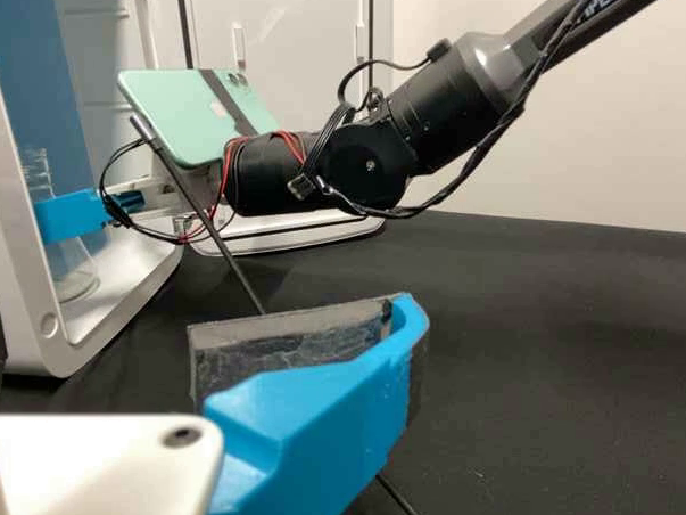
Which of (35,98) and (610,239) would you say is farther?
(610,239)

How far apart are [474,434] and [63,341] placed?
1.049 ft

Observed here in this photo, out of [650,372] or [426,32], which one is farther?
[426,32]

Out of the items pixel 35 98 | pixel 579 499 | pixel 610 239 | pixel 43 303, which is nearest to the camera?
pixel 579 499

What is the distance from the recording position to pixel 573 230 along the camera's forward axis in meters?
0.712

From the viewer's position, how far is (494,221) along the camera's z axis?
749mm

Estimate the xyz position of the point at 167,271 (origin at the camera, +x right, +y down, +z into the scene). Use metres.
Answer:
(-0.201, 0.016, 0.584)

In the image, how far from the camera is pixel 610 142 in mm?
697

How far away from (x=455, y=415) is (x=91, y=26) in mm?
507

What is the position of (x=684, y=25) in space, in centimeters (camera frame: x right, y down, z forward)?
(41.1, -27.9, 62.8)

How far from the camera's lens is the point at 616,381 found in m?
0.413

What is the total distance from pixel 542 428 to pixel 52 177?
50.2 centimetres

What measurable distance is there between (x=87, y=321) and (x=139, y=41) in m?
0.290

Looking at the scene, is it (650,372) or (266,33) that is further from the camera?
(266,33)

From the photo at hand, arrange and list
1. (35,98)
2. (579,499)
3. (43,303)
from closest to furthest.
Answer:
(579,499), (43,303), (35,98)

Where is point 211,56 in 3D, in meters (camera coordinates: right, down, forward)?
(-0.145, -0.220, 0.561)

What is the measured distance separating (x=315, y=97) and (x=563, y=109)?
34.1cm

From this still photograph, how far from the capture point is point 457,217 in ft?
2.529

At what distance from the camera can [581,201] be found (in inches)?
28.85

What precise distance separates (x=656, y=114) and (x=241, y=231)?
55.3cm

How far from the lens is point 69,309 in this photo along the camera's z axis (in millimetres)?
469

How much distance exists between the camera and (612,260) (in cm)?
62.2

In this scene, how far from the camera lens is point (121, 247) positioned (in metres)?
0.602
